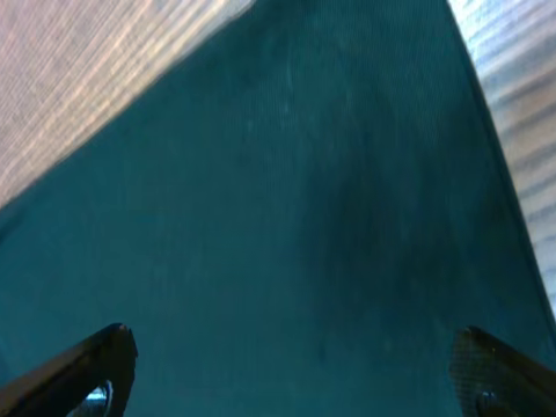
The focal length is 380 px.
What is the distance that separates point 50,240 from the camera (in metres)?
0.271

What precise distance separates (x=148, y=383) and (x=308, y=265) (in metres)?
0.169

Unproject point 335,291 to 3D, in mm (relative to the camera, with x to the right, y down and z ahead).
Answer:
(27, 39, 176)

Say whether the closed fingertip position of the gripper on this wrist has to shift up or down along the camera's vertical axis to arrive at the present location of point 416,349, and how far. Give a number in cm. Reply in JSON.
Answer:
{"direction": "down", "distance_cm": 2.9}

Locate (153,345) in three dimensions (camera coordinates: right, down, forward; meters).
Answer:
(-0.082, 0.091, 0.252)

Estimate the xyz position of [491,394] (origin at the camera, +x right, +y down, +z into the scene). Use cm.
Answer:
(4.5, 3.9, 7.6)

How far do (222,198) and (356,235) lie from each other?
6.9 cm

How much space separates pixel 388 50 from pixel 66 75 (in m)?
0.180

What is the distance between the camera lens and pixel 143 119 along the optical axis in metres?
0.199

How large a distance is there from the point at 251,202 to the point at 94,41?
0.121 meters

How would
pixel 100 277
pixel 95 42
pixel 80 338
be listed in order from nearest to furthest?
pixel 95 42 → pixel 100 277 → pixel 80 338

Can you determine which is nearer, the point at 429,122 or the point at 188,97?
the point at 429,122

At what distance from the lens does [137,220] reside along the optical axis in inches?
8.81

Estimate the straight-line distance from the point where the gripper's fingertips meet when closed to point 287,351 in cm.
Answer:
11.4

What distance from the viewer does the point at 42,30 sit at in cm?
21.4

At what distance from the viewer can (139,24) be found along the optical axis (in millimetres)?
184

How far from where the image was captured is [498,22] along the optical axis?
0.119 meters

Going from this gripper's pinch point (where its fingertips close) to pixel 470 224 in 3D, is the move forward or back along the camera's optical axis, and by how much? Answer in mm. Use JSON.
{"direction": "forward", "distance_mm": 46}

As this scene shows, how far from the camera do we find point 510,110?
0.125 metres

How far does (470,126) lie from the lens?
132mm

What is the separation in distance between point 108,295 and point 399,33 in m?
0.237

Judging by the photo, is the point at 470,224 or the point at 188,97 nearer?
the point at 470,224

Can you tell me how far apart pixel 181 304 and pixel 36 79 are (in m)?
0.160

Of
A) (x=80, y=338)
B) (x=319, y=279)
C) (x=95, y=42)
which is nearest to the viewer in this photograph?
(x=319, y=279)

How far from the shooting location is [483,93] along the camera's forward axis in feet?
0.417

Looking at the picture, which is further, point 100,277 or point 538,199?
point 100,277

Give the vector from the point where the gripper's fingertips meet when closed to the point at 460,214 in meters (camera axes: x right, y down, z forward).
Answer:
(0.067, -0.032, 0.047)
